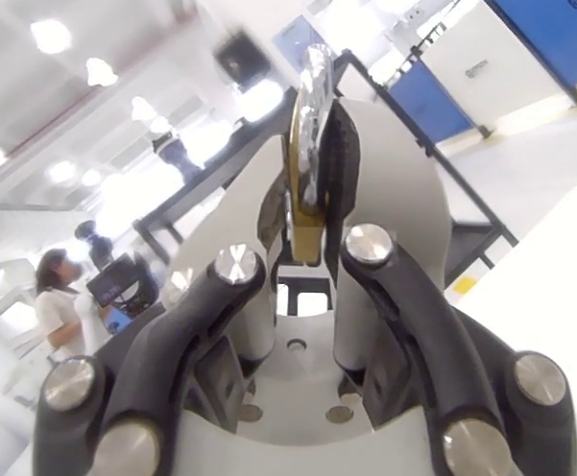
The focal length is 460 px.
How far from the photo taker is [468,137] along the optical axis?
177.89 inches

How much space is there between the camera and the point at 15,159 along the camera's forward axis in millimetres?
5403

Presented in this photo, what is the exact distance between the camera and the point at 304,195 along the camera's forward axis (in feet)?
0.514

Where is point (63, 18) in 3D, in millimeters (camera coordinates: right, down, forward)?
(-2109, -2013, 4062)

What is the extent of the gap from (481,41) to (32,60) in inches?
163.06

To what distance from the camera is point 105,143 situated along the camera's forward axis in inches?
243.65

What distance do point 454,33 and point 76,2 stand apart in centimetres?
341.3

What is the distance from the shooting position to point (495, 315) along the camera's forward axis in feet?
1.875

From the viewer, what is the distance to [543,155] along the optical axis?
286.4cm

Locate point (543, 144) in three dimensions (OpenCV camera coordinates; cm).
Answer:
(176.7, -62.9, 301.5)

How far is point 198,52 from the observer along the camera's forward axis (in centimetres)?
560.5

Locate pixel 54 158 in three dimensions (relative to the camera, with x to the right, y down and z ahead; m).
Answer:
(-2.916, -0.982, 5.787)

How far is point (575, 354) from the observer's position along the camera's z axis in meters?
0.412

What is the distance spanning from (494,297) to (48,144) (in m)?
5.888

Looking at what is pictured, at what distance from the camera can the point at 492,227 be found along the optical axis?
4.592 ft
